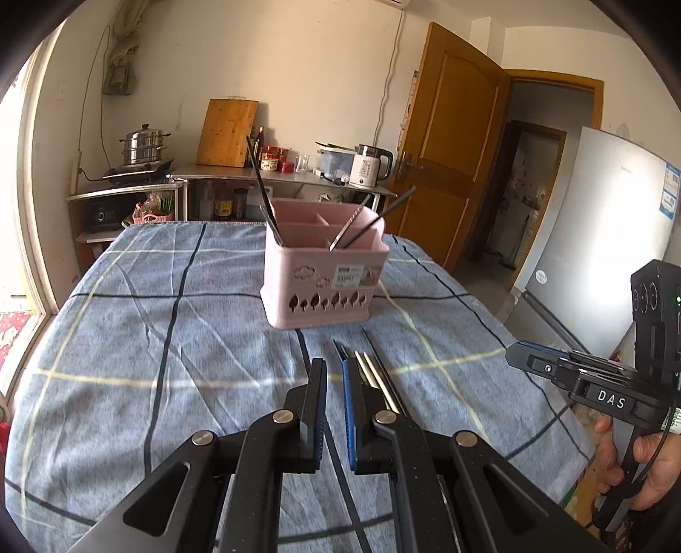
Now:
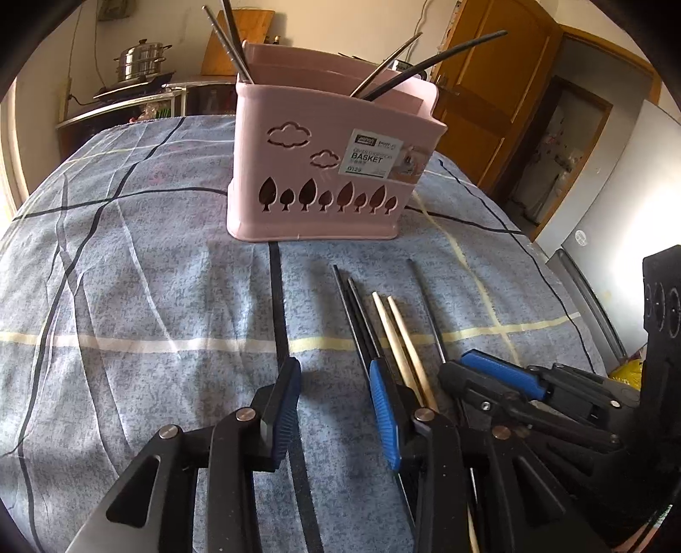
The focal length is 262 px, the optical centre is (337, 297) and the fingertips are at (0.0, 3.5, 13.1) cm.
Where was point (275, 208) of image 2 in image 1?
[297, 310]
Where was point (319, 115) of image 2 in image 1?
[319, 260]
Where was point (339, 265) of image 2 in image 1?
[335, 339]
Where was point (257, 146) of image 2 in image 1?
[288, 279]
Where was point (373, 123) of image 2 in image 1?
[347, 260]
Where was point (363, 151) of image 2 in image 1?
[343, 275]
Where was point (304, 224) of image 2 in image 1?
[314, 317]
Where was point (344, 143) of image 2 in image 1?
[332, 273]
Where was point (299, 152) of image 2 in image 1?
[310, 280]
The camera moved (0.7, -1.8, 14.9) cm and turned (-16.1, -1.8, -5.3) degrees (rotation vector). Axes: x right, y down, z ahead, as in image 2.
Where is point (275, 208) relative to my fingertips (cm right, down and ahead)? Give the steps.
In image 1: (297, 310)
Lens distortion: too large to triangulate
Depth ≈ 17.1 cm
Right of the camera ≈ -4.3 cm
Down from the camera ≈ -6.2 cm
From the fingertips = (right, down, depth) - fingertips = (-4.3, -6.2, 17.1) - (0.0, 3.5, 13.1) = (-4.3, -9.7, 4.0) cm
Between the fingers? no
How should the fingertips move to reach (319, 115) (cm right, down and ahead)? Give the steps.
In image 1: (319, 260)
Lens distortion: too large to triangulate
Depth ≈ 12.4 cm
Right of the camera ≈ -1.0 cm
Down from the camera ≈ -10.5 cm
From the fingertips = (right, down, depth) - fingertips = (-1.0, -10.5, 12.4) - (0.0, 3.5, 13.1) = (-1.0, -14.0, -0.7) cm
Between the fingers? no
